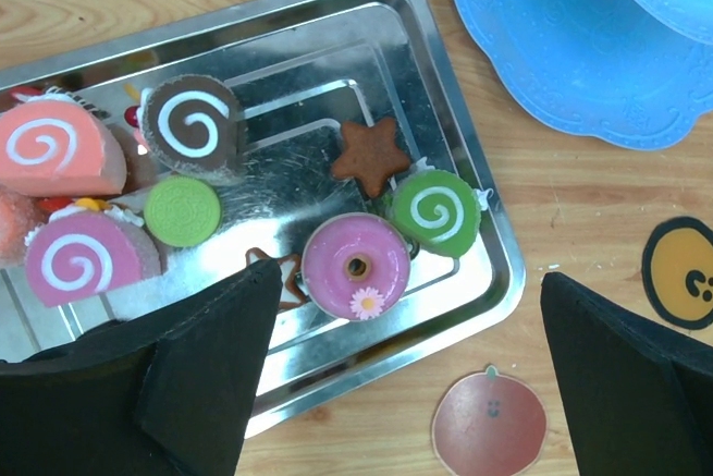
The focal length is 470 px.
After a horizontal flip of the picture, would the pink donut seen at (356, 266) sit further to the left or right than the green disc seen at (182, 211)? Answer: Left
Which way, right or left in the camera's view, would the green swirl seen at (435, 211) move if kicked on the side turned toward the green disc seen at (182, 211)? Answer: Right
Would moving the gripper left in the camera's view bring it closer to the brown swirl roll seen at (195, 125)? Answer: Yes
Which direction should the brown swirl roll seen at (195, 125) be nudged, right or left, to bring it sideways toward the brown star seen at (371, 156) in the picture? Answer: Right
